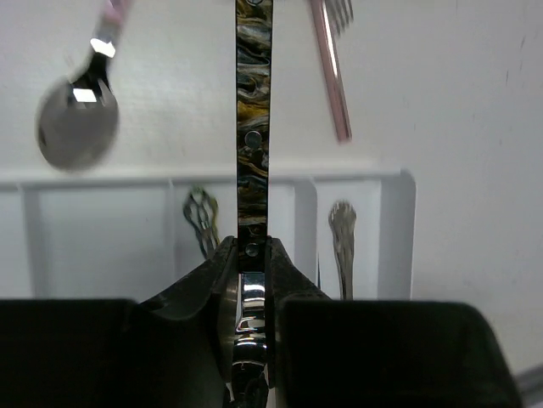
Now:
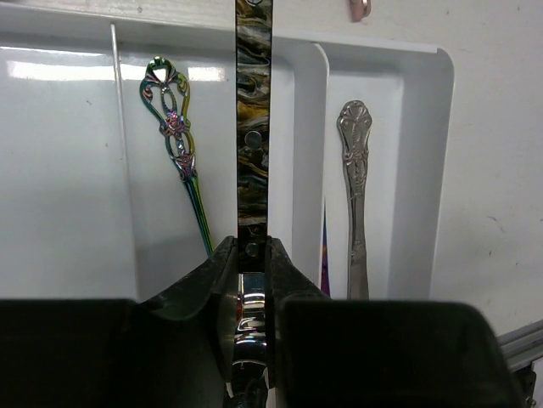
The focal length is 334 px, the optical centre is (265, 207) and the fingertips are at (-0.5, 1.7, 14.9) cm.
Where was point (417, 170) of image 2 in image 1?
[393, 254]
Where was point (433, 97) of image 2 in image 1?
[402, 201]
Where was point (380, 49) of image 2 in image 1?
[357, 176]
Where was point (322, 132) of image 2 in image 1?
[315, 232]
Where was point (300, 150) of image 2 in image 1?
[300, 244]
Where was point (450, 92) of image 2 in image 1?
[413, 201]
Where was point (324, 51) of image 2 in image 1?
[314, 181]
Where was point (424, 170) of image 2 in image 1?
[398, 255]
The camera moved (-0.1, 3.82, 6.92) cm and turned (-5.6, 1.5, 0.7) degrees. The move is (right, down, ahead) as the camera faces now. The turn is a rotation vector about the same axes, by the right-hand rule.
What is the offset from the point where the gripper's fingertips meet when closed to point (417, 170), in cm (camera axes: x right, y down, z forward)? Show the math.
Same point in image 1: (393, 254)
Lens distortion: small
Corrected for the turn = (393, 254) rotated by (5.6, -1.5, -0.7) degrees = (382, 219)
Disparity in y = 219 - 170 = 49 px
Pixels from centre = 219 - 207 = 12 px
Depth = (focal length * move down - pixels from centre * move ahead) / disparity = (334 * 3.82 - 12 * 6.92) / 49 = (1275.88 - 83.04) / 49 = 1192.84 / 49 = 24.3 cm
Right of the camera = (x - centre x) * depth / focal length = (417 - 265) * 24.3 / 334 = 11.1 cm
Down from the camera = (y - centre y) * depth / focal length = (170 - 207) * 24.3 / 334 = -2.7 cm
From the fingertips = (right, down, depth) - fingertips = (11.1, -2.7, 24.3) - (-0.5, 1.7, 14.9) = (11.6, -4.4, 9.4) cm
Would the fingertips close on that exact spot? no
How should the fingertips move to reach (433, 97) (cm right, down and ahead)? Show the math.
Same point in image 1: (402, 201)
Lens distortion: small
Corrected for the turn = (402, 201) rotated by (5.6, -1.5, -0.7) degrees = (392, 167)
Disparity in y = 167 - 97 = 70 px
Pixels from centre = 167 - 207 = -40 px
Depth = (focal length * move down - pixels from centre * move ahead) / disparity = (334 * 3.82 - (-40) * 6.92) / 70 = (1275.88 - (-276.8)) / 70 = 1552.68 / 70 = 22.2 cm
Right of the camera ~ 11.3 cm
Down from the camera ~ -7.4 cm
From the fingertips = (right, down, depth) - fingertips = (11.3, -7.4, 22.2) - (-0.5, 1.7, 14.9) = (11.8, -9.1, 7.3) cm
Would the fingertips close on that exact spot? no
